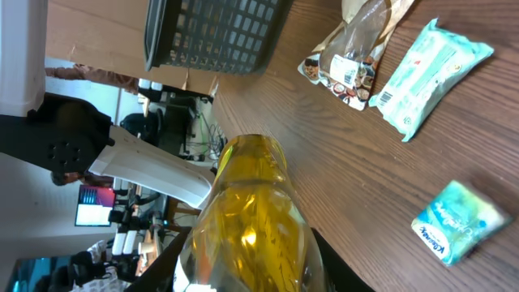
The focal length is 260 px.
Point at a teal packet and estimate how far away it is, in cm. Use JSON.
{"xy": [443, 55], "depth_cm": 28.3}
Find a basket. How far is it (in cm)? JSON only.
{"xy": [208, 35], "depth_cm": 55.6}
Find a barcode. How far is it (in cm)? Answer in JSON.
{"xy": [386, 96], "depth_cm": 34.4}
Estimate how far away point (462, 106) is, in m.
0.288
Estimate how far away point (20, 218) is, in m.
4.002
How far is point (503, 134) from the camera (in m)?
0.255
